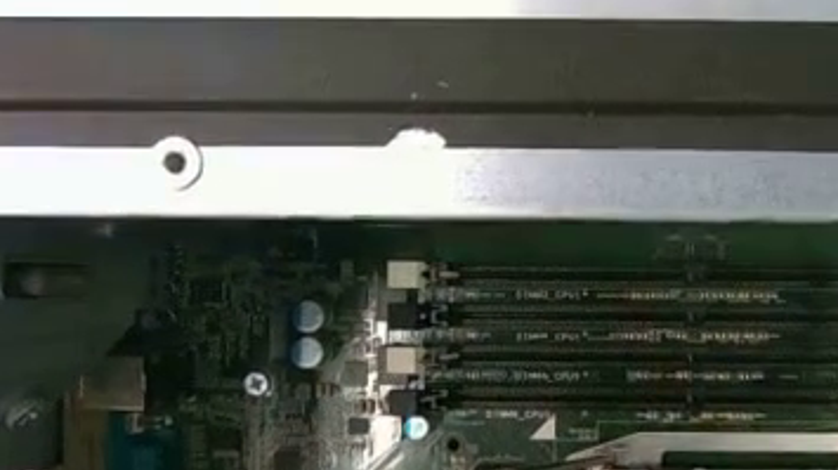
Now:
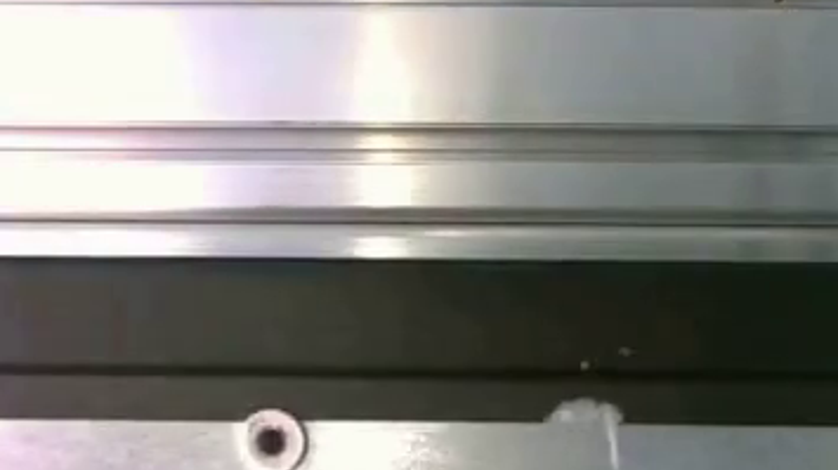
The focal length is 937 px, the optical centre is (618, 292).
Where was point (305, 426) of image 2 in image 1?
[201, 150]
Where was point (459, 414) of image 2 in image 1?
[319, 140]
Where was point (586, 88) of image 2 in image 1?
[528, 13]
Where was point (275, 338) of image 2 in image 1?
[176, 81]
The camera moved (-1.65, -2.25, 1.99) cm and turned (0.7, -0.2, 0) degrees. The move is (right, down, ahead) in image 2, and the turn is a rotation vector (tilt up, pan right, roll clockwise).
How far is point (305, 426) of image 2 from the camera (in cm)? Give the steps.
Match in image 1: (201, 150)
Lens distortion: small
Corrected for the turn = (201, 150) rotated by (-0.7, 0.2, 0) degrees = (206, 162)
Shift in y = 162 − 426 = -264 px
Pixels from centre = 162 − 292 = -130 px
Depth = (focal length × move down − pixels from centre × move ahead) / shift = (937 × (-2.25) − (-130) × 1.99) / (-264) = (-2108.25 − (-258.7)) / (-264) = -1849.55 / (-264) = 7.0 cm
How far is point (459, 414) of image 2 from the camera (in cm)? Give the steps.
Match in image 1: (319, 140)
Lens distortion: small
Corrected for the turn = (319, 140) rotated by (-0.7, 0.2, 0) degrees = (323, 152)
Shift in y = 152 − 414 = -262 px
Pixels from centre = 152 − 292 = -140 px
Depth = (focal length × move down − pixels from centre × move ahead) / shift = (937 × (-2.25) − (-140) × 1.99) / (-262) = (-2108.25 − (-278.6)) / (-262) = -1829.65 / (-262) = 7.0 cm
